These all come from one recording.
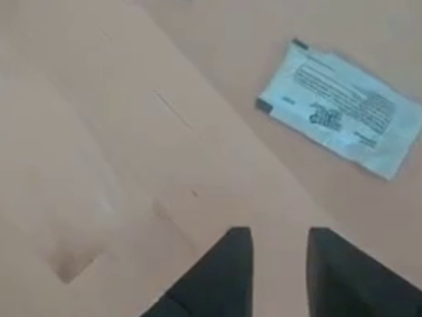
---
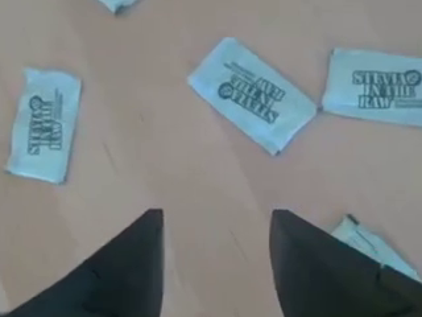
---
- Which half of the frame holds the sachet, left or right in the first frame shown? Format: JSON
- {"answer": "right"}
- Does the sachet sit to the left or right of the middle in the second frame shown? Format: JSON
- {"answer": "left"}
